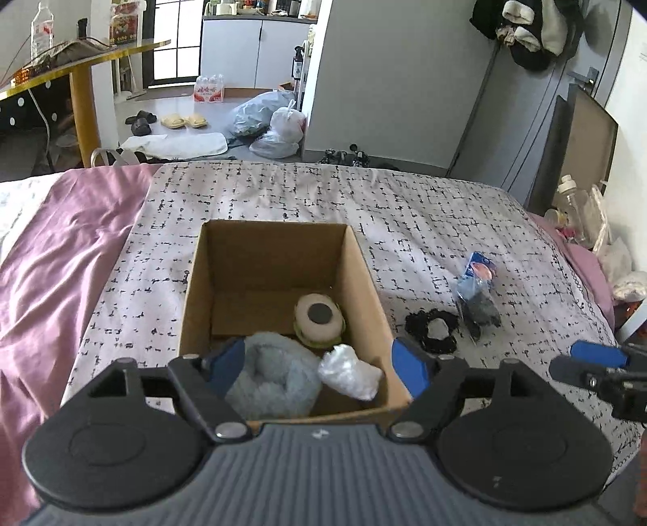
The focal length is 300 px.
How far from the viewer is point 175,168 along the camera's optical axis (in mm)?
514

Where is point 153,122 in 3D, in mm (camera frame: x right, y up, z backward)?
(-1159, 1037, -1687)

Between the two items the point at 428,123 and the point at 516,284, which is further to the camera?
the point at 428,123

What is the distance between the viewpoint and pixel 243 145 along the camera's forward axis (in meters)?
1.547

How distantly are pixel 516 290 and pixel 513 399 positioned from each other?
0.482 metres

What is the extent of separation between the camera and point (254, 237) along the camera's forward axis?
303 mm

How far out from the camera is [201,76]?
191.6cm

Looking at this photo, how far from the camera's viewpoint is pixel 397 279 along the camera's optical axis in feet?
1.364

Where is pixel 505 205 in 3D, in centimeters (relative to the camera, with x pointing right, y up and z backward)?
(45.9, 16.4, -63.3)

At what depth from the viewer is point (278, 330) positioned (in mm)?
316

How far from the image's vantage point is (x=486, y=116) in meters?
1.313

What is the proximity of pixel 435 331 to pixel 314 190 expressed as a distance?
0.331 meters

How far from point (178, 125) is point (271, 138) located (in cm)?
74.4

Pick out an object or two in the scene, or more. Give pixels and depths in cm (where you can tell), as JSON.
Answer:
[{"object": "bed", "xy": [425, 211], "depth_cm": 56.0}, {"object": "cardboard box", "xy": [366, 279], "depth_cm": 26.2}, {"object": "crumpled clear bag", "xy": [350, 372]}, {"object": "burger plush", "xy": [320, 320], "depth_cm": 29.2}]

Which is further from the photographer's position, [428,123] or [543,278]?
[428,123]

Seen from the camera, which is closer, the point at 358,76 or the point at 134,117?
the point at 358,76

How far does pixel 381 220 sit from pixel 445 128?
1.373 meters

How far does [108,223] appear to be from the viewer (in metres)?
0.410
